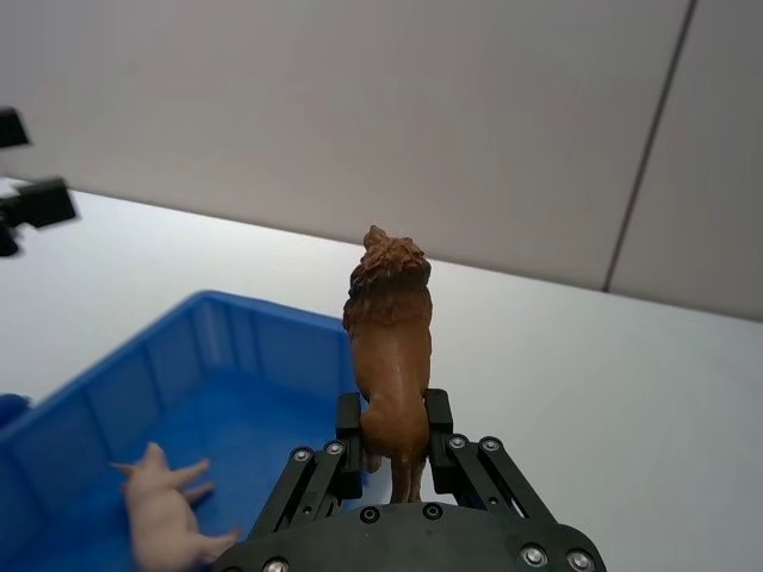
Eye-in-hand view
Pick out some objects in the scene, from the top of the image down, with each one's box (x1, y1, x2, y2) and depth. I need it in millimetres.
1. blue plastic bin: [0, 292, 355, 572]; 376 mm
2. pink pig figurine: [112, 442, 238, 572]; 239 mm

